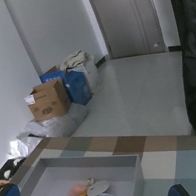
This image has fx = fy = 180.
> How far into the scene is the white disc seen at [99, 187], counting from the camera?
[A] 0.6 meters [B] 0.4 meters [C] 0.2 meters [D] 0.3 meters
[D] 0.3 meters
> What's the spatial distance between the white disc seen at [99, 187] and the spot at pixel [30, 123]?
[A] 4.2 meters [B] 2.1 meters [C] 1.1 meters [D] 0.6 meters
[C] 1.1 meters
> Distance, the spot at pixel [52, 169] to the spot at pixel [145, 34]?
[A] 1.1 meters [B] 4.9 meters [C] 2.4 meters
[C] 2.4 meters
